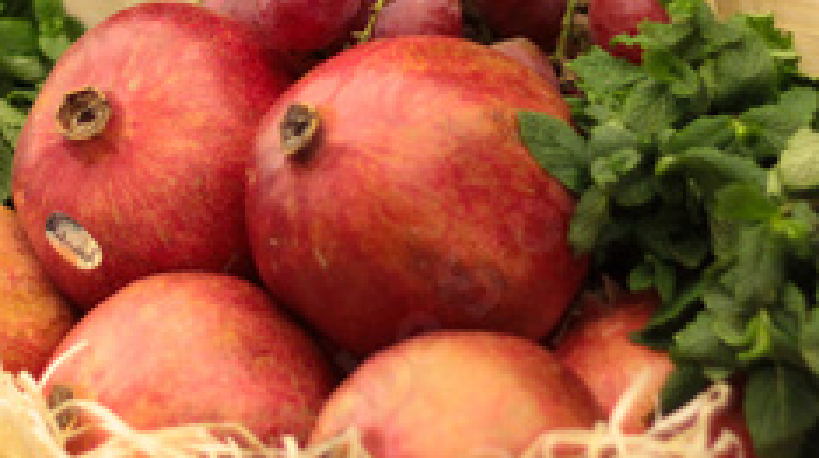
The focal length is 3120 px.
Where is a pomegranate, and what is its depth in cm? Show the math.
Location: (411, 197)
Edge pixels: (257, 138), (582, 263)
Apparent span = sqrt((582 - 257)^2 + (263 - 138)^2) = 348 px
Actual span: about 10.7 cm
Depth = focal length * actual span / apparent span = 3120 * 10.7 / 348 = 95.9 cm
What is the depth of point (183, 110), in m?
1.011
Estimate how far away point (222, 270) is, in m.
1.013
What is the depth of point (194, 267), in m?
1.010
